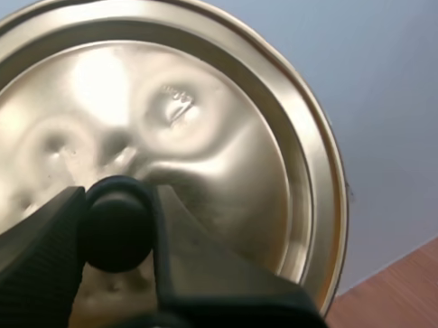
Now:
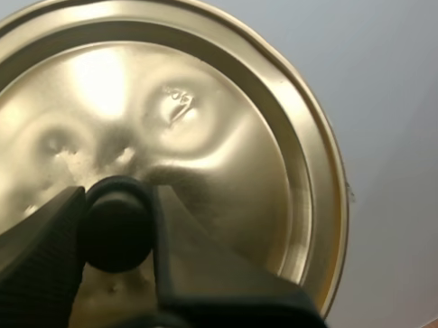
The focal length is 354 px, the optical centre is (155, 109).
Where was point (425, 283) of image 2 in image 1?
[376, 210]
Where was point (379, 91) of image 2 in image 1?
[348, 23]
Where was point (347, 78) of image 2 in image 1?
[317, 8]
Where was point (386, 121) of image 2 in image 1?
[353, 55]
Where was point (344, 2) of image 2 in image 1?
out of view
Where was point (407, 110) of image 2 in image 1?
[374, 43]
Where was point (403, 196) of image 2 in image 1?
[364, 130]
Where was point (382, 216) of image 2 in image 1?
[343, 150]
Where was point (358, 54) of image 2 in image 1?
out of view
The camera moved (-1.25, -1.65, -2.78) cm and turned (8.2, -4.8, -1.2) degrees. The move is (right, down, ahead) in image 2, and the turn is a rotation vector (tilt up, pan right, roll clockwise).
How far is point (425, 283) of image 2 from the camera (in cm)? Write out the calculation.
Match in image 1: (376, 210)
Lens distortion: small
With the camera's turn undone = (376, 210) rotated by (-8.2, 4.8, 1.2) degrees = (431, 281)
Disparity in x = 431 - 425 = 6 px, too small to triangulate
Depth ≈ 53.1 cm
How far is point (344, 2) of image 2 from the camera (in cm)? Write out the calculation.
Match in image 1: out of view, so can't triangulate
Depth ≈ 40.7 cm
